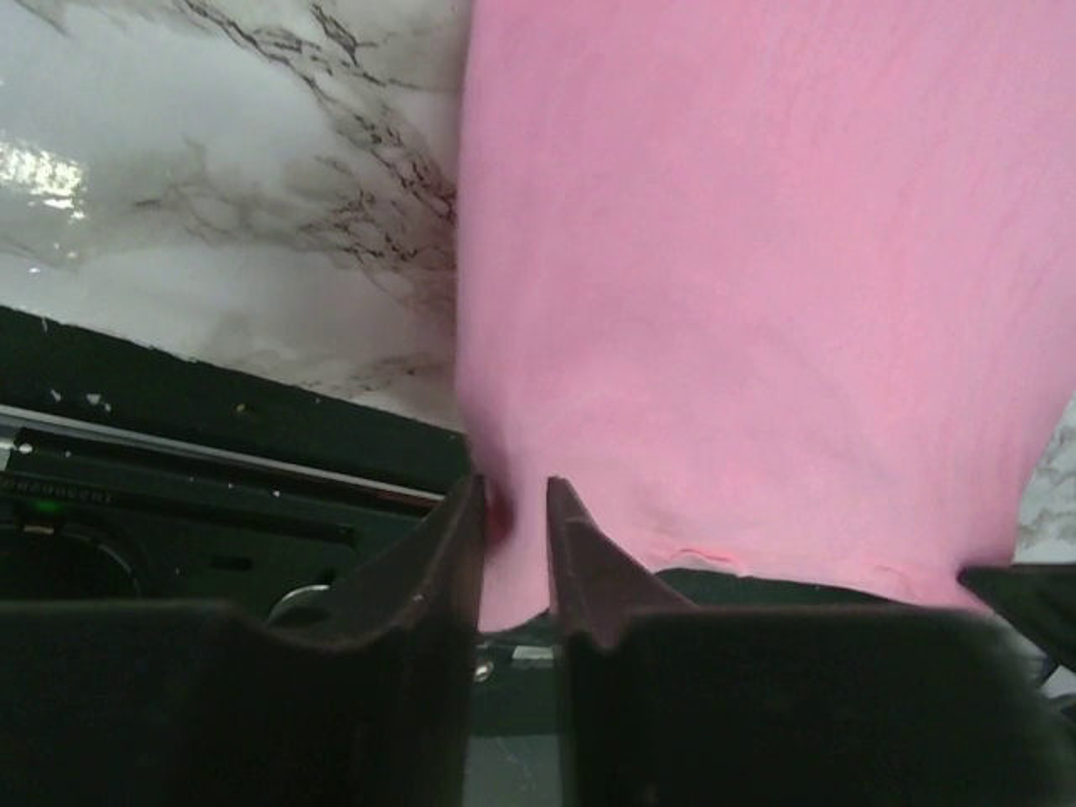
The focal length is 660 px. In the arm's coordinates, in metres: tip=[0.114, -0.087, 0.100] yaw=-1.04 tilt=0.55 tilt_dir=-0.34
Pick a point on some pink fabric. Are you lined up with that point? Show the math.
Pink fabric: pixel (767, 239)
Where the gripper would land: (405, 339)
Gap right in the picture ≈ 0.142 m
Gap up in the picture ≈ 0.020 m
Picture right, in the arm's axes = (cos(yaw), sin(yaw)) = (cos(-1.04), sin(-1.04)) = (0.506, -0.862)
Picture up, in the arm's axes = (-sin(yaw), cos(yaw)) = (0.862, 0.506)
Move = gap right × picture right + gap up × picture up = 0.142 × (0.506, -0.862) + 0.020 × (0.862, 0.506) = (0.089, -0.112) m
Goal = tip + move = (0.114, -0.087) + (0.089, -0.112) = (0.203, -0.199) m
Distance to move = √(0.089² + (-0.112)²) = 0.143 m
Lined up (within 0.02 m)? 0.143 ≥ 0.02, so no
